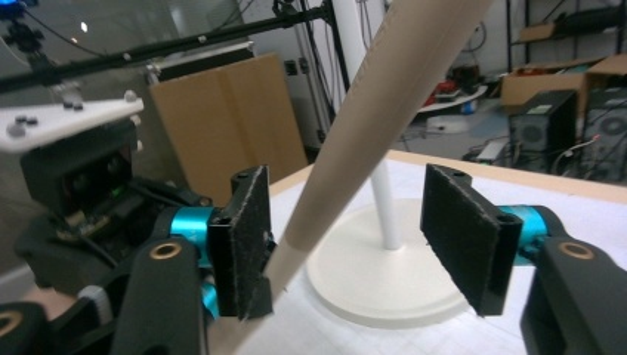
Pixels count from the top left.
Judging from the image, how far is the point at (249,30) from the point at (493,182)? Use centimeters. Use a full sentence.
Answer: A string stretched from the point at (249,30) to the point at (493,182) would measure 109.8 centimeters.
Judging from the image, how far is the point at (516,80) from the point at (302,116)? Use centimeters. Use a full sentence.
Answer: A string stretched from the point at (516,80) to the point at (302,116) would measure 155.4 centimeters.
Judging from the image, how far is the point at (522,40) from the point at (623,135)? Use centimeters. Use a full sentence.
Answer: A string stretched from the point at (522,40) to the point at (623,135) would measure 167.4 centimeters.
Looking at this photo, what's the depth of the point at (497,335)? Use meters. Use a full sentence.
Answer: The range from the camera to the point at (497,335) is 0.252 meters.
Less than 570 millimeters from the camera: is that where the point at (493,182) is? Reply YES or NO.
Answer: YES
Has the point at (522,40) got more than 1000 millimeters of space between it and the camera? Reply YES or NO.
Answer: YES
